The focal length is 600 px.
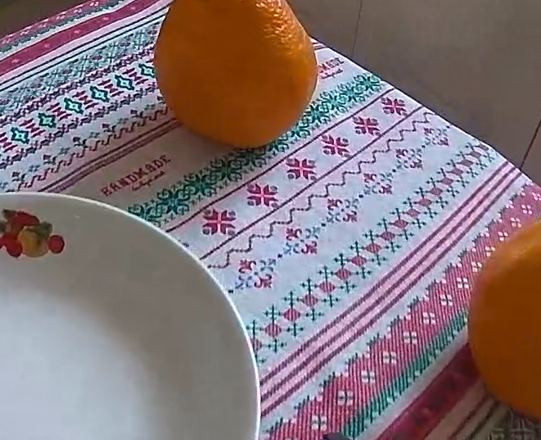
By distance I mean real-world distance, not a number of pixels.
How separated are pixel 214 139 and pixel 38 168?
0.299 feet

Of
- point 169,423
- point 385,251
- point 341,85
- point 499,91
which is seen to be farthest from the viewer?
point 499,91

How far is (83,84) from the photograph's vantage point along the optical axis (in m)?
0.34

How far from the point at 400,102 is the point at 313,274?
148mm

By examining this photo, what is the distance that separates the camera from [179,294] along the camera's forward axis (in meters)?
0.22

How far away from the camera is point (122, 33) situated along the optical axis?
390 millimetres

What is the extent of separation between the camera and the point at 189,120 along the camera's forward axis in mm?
301

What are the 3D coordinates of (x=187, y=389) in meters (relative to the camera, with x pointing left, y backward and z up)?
(0.028, -0.207, -0.059)

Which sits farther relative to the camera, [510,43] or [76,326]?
[510,43]

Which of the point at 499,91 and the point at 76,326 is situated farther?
the point at 499,91

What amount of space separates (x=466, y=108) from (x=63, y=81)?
2.662 ft

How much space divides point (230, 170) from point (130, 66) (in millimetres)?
107

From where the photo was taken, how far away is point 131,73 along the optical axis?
14.10 inches

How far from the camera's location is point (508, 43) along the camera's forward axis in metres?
0.88

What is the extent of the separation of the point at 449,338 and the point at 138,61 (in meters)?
0.24

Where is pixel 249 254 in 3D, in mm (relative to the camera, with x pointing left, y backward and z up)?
(10, -275, -15)

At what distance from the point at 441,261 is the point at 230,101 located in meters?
0.12

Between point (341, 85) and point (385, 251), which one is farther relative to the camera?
point (341, 85)

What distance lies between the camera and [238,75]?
0.28 meters

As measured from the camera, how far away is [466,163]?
1.091 ft

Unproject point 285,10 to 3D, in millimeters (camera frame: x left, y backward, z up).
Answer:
(-11, -278, 99)

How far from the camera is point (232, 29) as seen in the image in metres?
0.27

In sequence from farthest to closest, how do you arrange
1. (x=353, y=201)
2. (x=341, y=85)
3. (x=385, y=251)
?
(x=341, y=85) > (x=353, y=201) > (x=385, y=251)
